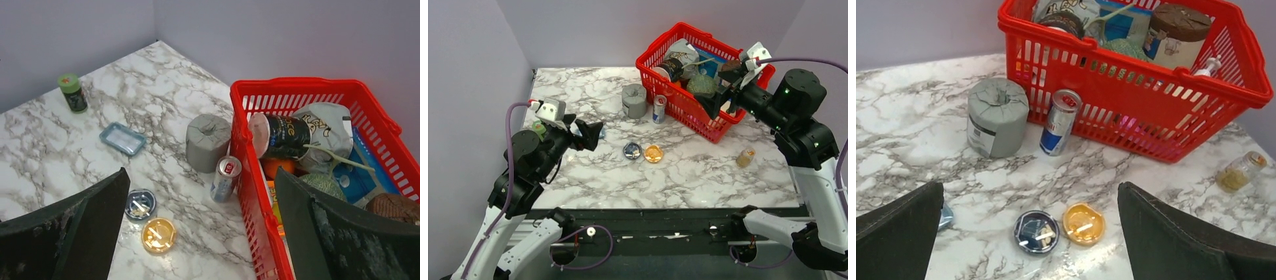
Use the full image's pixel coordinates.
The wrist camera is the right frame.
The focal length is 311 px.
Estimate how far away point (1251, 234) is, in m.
0.600
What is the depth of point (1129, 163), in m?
0.653
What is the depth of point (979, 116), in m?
0.511
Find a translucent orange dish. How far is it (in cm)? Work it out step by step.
Pixel: (1083, 223)
Endpoints: (1065, 213), (1101, 237)
Span in the image = sqrt((1101 - 1065)^2 + (237 - 213)^2) = 43 px
True span ≈ 7.3 cm
Depth = focal length * true span / span in the image = 311 * 7.3 / 43 = 52.8 cm
